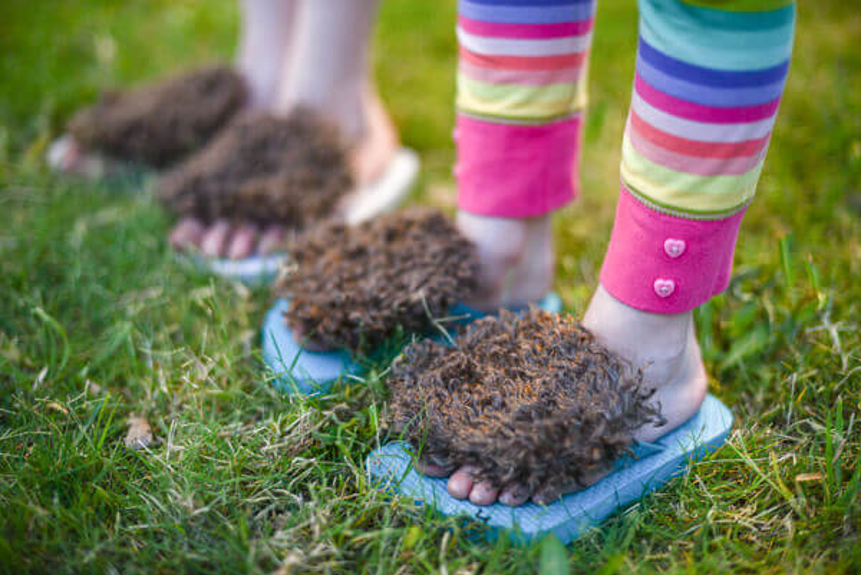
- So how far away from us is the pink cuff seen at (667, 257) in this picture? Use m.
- About 0.445 m from the camera.
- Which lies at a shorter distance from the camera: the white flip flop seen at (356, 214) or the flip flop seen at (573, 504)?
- The flip flop is nearer the lens.
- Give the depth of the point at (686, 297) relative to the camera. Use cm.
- I'd estimate 45.5 cm.
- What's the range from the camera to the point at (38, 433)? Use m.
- The camera is 0.490 m from the point at (38, 433).
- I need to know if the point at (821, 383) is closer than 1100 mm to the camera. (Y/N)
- Y
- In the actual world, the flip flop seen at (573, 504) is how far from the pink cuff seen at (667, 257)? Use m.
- roughly 0.128 m
